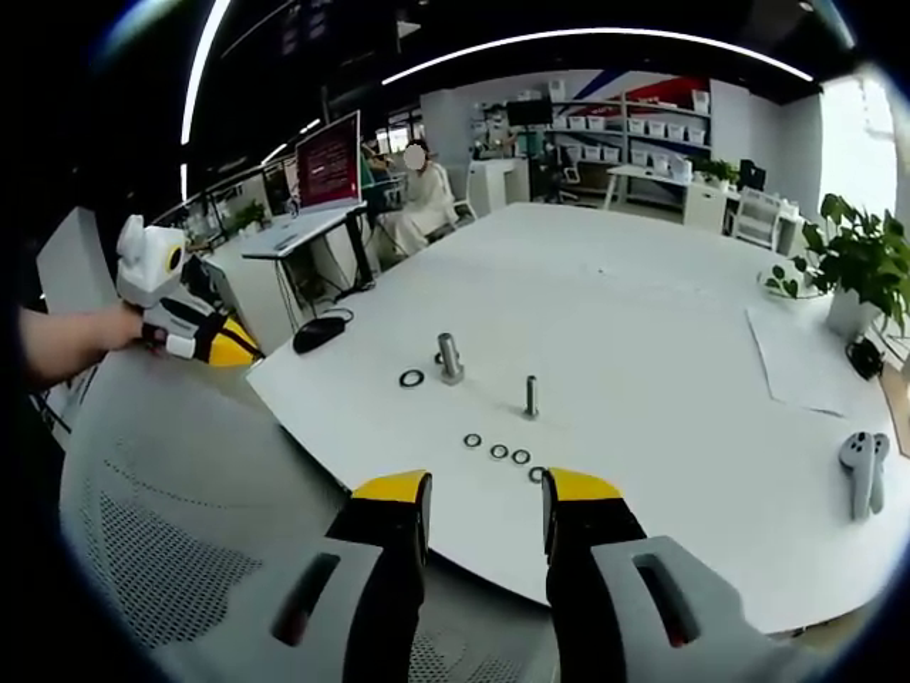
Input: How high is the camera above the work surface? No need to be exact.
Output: Approx. 28 cm.
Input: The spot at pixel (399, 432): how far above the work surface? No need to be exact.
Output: Approx. 0 cm.
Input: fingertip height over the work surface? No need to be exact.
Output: Approx. 15 cm.
